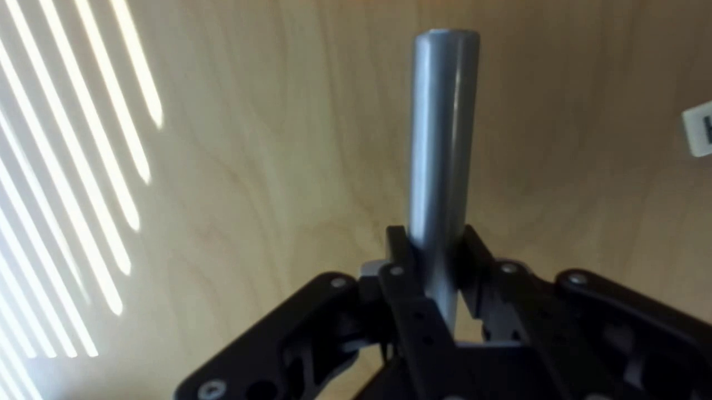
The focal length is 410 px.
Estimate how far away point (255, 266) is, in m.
0.22
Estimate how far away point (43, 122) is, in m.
0.21
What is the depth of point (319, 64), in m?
0.17
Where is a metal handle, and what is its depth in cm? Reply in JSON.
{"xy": [446, 48], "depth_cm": 12.7}
